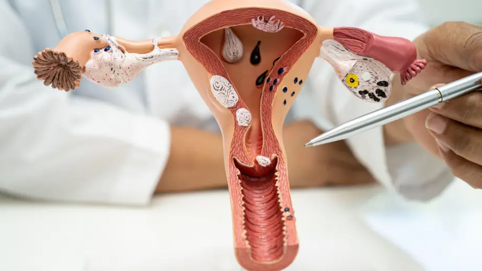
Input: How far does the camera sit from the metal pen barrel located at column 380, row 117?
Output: Roughly 25.2 centimeters.
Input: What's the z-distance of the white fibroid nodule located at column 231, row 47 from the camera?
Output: Roughly 26.7 centimeters.
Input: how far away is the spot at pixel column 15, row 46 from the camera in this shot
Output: Roughly 38.9 centimeters.
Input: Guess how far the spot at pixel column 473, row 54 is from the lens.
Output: Roughly 28.8 centimeters.
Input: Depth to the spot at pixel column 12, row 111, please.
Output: Roughly 38.4 centimeters.
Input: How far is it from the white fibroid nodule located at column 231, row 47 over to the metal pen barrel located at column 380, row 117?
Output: Roughly 7.6 centimeters.
